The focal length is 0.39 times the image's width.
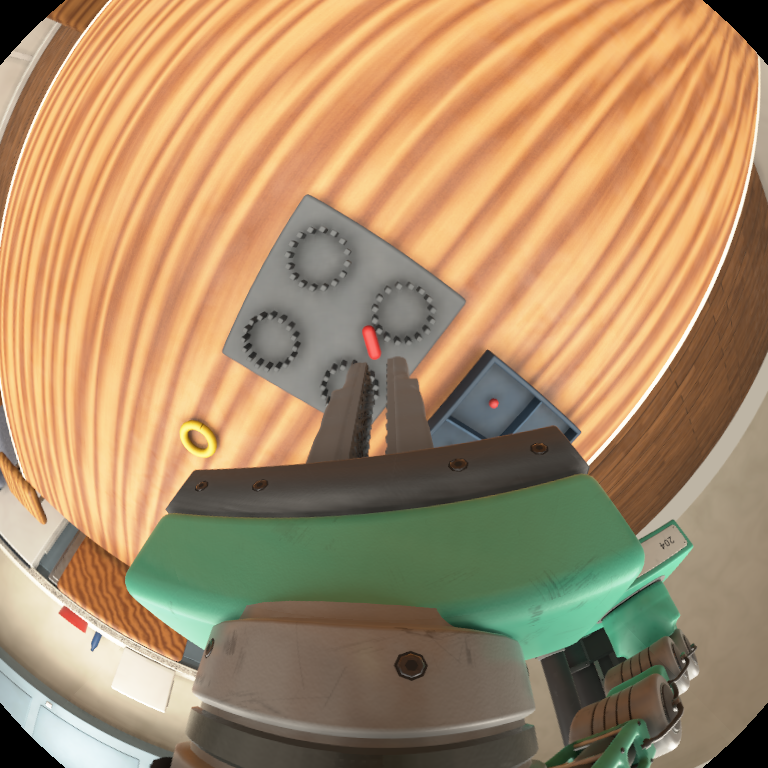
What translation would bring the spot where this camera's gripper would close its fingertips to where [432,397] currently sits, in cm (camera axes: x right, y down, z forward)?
(5.4, 1.8, 13.3)

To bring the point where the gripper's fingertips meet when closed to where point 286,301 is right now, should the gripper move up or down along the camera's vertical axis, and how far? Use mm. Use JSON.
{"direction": "up", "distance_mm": 73}

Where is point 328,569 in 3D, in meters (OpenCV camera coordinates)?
(-0.010, 0.033, 0.045)

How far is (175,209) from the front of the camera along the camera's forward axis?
0.218 metres

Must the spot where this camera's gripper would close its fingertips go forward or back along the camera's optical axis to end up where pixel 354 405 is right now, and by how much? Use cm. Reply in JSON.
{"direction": "back", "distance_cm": 5.6}

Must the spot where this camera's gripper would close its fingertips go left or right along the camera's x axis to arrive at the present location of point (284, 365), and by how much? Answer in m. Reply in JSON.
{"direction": "left", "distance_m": 0.091}

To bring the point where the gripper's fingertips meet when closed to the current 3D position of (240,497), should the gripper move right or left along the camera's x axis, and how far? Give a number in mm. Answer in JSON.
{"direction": "left", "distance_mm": 34}

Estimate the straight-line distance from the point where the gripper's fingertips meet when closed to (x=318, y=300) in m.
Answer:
0.120

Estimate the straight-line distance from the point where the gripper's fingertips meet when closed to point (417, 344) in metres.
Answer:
0.110

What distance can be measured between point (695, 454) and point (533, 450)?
3079mm

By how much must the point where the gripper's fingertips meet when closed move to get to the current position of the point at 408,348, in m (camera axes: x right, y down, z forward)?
(0.026, -0.030, 0.100)

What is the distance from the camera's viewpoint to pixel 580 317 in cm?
28.4

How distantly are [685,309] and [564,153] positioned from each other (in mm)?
300

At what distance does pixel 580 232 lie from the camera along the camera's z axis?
0.243 meters

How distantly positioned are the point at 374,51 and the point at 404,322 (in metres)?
0.287

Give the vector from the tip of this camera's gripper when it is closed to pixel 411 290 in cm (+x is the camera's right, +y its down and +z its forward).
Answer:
(2.7, -8.1, 7.7)

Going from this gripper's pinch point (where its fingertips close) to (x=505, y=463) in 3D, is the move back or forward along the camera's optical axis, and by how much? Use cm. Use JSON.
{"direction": "back", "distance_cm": 12.2}

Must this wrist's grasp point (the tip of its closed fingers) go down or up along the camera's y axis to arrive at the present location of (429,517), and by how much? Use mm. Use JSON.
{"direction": "down", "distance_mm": 29}

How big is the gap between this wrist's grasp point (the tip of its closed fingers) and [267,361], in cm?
15.3

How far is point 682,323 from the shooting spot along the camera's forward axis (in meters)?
0.285
